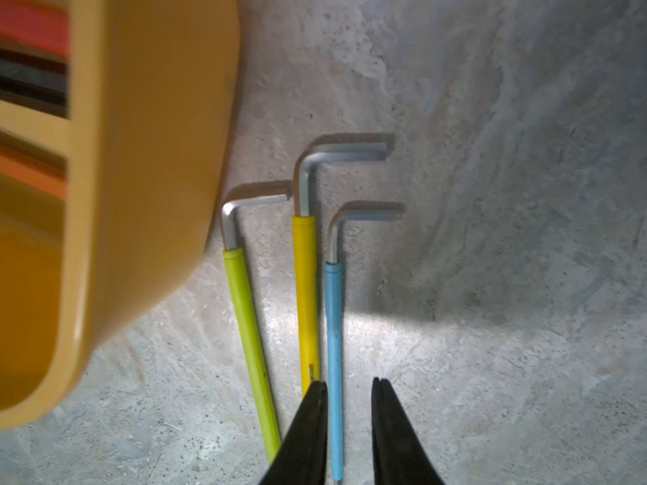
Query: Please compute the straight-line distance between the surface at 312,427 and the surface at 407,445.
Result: 24 mm
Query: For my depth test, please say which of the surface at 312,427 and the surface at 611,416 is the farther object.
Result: the surface at 611,416
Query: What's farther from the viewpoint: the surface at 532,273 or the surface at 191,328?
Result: the surface at 191,328
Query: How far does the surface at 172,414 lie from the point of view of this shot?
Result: 158 mm
